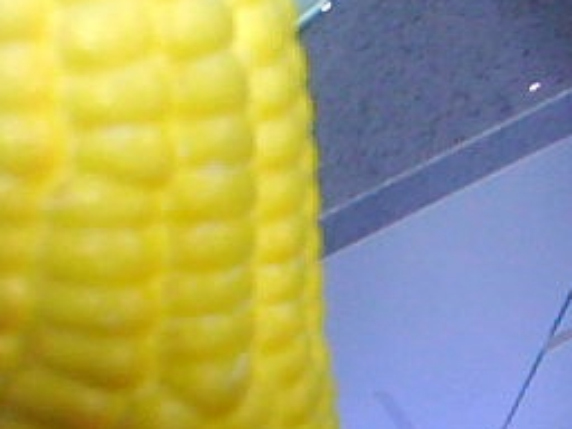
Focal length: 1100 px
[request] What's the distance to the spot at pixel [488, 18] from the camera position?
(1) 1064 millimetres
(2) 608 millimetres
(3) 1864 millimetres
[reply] (2) 608 millimetres
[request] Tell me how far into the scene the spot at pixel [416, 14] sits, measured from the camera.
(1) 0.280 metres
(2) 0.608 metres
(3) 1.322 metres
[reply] (2) 0.608 metres
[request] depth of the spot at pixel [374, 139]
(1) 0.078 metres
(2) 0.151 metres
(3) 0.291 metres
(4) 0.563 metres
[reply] (4) 0.563 metres
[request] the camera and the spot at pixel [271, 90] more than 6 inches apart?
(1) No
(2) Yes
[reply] (1) No
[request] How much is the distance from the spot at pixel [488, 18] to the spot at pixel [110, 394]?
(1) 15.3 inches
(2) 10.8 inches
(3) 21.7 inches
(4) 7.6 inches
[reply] (3) 21.7 inches
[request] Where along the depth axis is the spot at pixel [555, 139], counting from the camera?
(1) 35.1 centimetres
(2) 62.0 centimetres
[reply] (2) 62.0 centimetres
